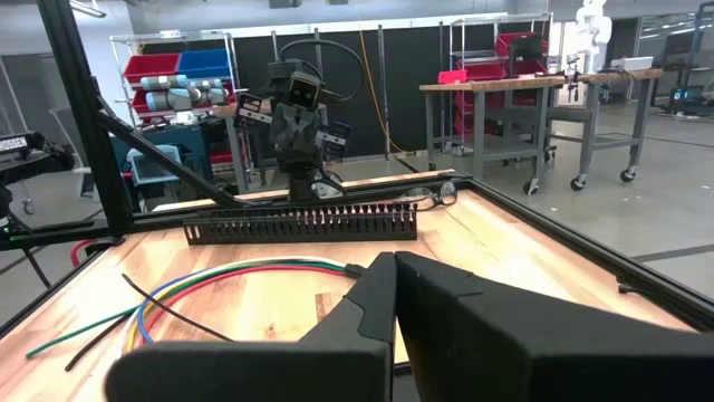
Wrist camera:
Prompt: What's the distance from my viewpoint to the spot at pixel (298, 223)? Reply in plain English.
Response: That's 0.61 metres.

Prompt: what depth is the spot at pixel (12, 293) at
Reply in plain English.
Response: Maybe 2.22 metres.

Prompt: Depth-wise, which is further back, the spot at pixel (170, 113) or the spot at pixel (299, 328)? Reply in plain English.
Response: Farther: the spot at pixel (170, 113)

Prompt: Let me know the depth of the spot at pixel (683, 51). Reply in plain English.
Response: About 4.45 metres from the camera.

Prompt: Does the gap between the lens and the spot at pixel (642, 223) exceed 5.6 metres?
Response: No

